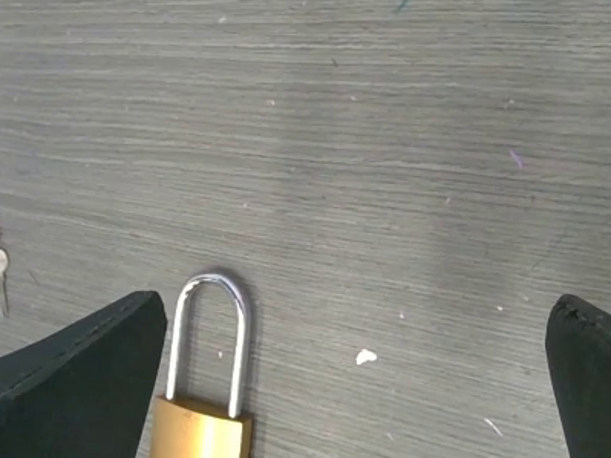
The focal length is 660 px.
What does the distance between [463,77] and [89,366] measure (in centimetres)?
21.5

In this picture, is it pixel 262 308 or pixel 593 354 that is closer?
pixel 593 354

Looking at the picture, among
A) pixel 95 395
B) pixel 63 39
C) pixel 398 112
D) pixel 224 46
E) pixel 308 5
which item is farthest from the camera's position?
pixel 63 39

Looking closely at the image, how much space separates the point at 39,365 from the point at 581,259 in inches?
8.45

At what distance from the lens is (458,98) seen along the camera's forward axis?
0.28 m

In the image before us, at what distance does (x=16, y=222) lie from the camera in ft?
1.39

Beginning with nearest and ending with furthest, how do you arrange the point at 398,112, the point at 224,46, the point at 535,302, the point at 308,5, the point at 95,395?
the point at 95,395 < the point at 535,302 < the point at 398,112 < the point at 308,5 < the point at 224,46

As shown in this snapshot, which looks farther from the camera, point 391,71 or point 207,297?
point 207,297

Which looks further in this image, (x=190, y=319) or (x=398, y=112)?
(x=190, y=319)

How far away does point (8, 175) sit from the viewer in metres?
0.43

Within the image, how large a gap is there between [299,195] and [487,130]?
0.10 m

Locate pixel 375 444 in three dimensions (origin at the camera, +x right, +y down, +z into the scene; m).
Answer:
(0.033, 0.099, 0.303)

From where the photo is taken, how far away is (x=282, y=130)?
1.069ft

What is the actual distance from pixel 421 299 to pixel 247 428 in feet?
0.36

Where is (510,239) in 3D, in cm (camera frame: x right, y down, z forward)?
(8.6, 0.4, 27.0)

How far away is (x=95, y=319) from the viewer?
126 millimetres

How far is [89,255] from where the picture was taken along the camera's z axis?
39.3 centimetres

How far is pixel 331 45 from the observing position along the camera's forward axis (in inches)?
12.28

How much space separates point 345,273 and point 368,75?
0.301ft

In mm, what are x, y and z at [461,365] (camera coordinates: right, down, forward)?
(68, 59, 282)

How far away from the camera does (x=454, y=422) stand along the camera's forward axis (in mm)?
284

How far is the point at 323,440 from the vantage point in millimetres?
317

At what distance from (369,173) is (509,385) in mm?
111
